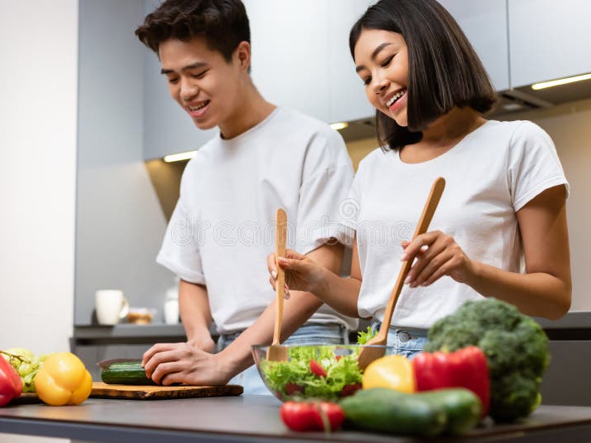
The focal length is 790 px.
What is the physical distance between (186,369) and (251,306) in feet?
1.26

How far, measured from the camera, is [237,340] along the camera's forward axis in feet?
5.19

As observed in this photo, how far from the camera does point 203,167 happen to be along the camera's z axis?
2000 millimetres

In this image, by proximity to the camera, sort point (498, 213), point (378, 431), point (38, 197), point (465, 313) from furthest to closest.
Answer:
point (38, 197)
point (498, 213)
point (465, 313)
point (378, 431)

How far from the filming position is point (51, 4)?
11.5 ft

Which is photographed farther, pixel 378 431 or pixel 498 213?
pixel 498 213

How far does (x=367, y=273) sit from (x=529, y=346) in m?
0.62

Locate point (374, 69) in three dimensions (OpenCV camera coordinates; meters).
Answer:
(0.15, -0.28, 1.48)

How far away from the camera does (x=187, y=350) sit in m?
1.44

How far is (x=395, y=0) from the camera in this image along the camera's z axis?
1.50m

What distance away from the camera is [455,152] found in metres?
1.44

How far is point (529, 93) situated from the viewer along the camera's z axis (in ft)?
8.73

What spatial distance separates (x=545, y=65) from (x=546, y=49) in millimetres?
52

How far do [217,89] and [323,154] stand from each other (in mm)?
289

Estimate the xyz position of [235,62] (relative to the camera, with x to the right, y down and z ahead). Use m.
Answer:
(-0.14, -0.38, 1.90)

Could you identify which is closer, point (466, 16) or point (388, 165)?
point (388, 165)

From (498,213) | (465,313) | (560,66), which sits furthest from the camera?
(560,66)

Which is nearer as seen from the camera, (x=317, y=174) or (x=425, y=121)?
(x=425, y=121)

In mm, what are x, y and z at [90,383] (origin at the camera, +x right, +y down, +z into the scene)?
(-332, 263, 1285)

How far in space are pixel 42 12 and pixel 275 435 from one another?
3.12 m

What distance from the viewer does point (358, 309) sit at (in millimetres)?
1462

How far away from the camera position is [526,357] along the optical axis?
0.86 meters

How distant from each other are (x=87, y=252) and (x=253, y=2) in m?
1.31
